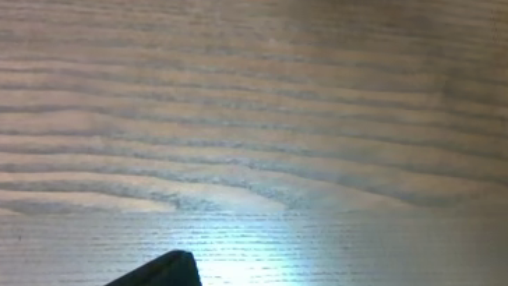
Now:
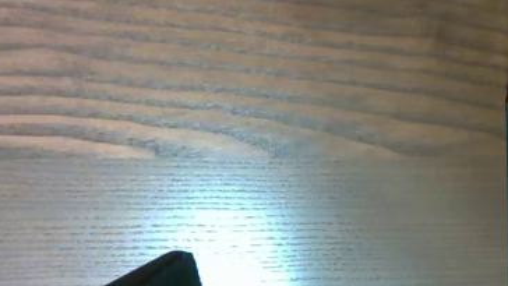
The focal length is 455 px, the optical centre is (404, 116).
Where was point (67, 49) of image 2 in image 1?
[98, 110]
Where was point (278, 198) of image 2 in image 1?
[293, 249]
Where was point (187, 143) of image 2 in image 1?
[207, 196]
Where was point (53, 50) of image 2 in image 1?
[85, 111]
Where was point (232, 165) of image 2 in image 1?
[249, 217]
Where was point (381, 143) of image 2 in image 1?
[392, 193]
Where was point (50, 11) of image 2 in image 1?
[84, 75]
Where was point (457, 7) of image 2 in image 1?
[463, 63]
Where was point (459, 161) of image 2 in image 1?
[469, 210]
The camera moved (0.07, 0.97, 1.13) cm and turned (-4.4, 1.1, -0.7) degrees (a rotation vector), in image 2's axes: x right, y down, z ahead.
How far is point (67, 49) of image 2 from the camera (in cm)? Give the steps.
In image 1: (98, 110)
Lens distortion: too large to triangulate
Depth ≈ 22.4 cm
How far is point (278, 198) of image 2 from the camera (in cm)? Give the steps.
In image 1: (293, 249)
Lens distortion: small
Without the rotation = (293, 249) rotated by (4.4, -1.1, 0.7) degrees = (285, 211)
Shift in y = 211 - 198 = 13 px
Pixels from centre = 211 - 116 = 95 px
Depth = (focal length * move down - pixels from centre * move ahead) / shift = (455 * 0.97 - 95 * 1.13) / 13 = (441.35 - 107.35) / 13 = 334 / 13 = 25.7 cm
